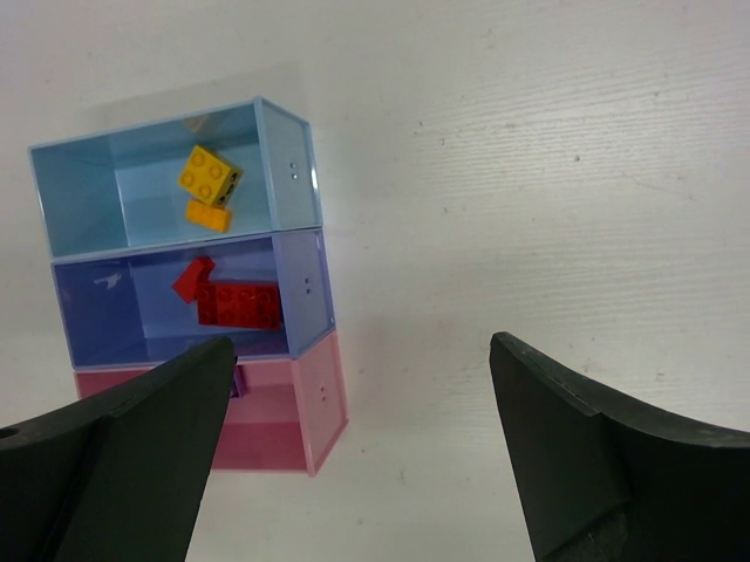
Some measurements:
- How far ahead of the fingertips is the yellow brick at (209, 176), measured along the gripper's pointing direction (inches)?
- ~7.2 in.
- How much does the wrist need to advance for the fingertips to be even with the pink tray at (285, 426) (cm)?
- ~6.1 cm.
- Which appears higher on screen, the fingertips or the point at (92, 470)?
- The fingertips.
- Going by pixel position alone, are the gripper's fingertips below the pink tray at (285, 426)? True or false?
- False.
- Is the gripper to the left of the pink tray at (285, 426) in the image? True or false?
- False.
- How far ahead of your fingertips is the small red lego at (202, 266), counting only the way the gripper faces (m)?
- ~0.145 m.
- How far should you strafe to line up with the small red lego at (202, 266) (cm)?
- Left 12.1 cm.
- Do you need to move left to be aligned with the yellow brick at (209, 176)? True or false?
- True.
